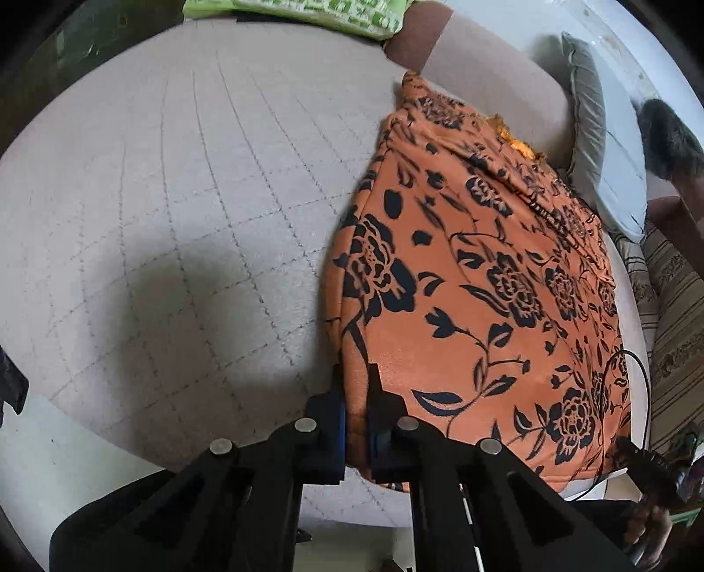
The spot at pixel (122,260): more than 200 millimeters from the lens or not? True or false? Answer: False.
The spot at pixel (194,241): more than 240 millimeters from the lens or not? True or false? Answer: False.
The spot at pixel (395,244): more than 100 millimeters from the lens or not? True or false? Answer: True.
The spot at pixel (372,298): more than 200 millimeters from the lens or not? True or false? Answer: False.
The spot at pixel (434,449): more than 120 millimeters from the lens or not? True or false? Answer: False.
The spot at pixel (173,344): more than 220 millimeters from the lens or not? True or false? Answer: False.
